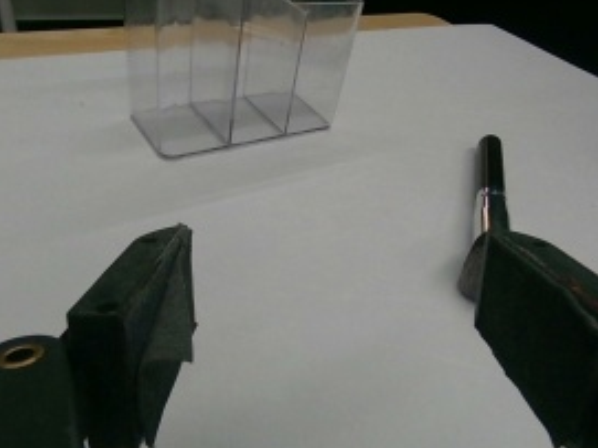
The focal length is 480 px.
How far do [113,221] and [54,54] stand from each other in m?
0.24

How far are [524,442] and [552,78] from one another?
455 mm

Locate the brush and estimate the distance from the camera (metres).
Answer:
(488, 190), 0.282 metres

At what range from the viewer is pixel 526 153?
14.74 inches

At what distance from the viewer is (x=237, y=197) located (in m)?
0.26

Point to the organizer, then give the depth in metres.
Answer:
[237,62], 0.257 metres

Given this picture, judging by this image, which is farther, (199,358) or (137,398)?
(199,358)

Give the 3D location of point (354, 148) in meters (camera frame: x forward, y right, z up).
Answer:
(0.329, 0.037, 0.051)

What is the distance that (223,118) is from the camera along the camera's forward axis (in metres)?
0.28

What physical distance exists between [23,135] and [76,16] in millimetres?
1502

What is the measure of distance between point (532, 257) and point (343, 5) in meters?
0.23

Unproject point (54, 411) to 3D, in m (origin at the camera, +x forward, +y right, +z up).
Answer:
(0.055, -0.029, -0.022)

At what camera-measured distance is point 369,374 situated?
7.54 inches

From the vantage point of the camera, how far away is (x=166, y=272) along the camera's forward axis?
0.08 metres

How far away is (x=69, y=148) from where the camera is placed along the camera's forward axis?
269mm

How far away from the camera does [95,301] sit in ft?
0.23

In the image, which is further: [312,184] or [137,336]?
[312,184]

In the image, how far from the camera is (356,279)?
23.3 cm

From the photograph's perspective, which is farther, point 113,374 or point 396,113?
point 396,113
